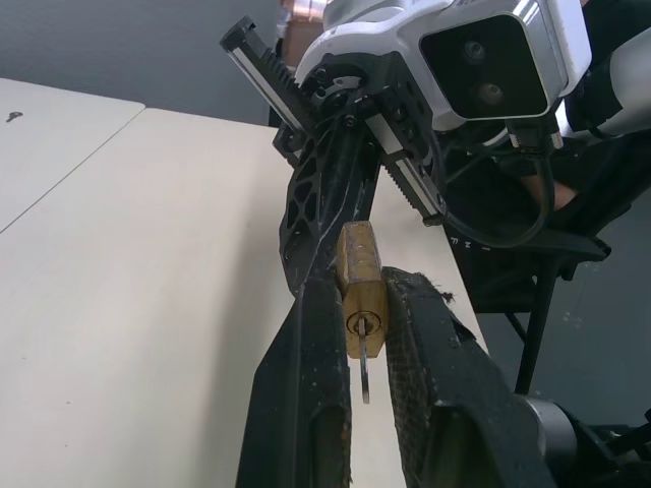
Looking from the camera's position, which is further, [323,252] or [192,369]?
[192,369]

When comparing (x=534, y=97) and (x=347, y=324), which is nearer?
(x=347, y=324)

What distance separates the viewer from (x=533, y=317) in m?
0.85

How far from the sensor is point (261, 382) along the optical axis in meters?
0.06

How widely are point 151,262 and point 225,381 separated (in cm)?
12.0

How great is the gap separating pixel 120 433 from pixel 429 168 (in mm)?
204

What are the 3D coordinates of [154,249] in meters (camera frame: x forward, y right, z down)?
(0.319, -0.137, 0.003)

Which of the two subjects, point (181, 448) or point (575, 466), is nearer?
point (181, 448)

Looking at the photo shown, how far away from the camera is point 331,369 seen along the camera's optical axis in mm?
64

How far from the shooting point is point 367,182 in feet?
0.48

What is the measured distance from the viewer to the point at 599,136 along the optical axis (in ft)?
0.96

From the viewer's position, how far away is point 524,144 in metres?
0.16

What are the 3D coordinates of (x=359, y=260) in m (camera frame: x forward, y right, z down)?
(0.097, 0.008, 0.003)

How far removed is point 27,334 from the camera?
24.0cm

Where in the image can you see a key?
(364,366)

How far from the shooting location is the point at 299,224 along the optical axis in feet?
0.40

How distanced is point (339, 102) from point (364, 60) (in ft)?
0.06

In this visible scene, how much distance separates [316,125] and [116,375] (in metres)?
0.19

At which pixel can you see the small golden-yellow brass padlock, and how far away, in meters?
(361,289), 0.089 meters
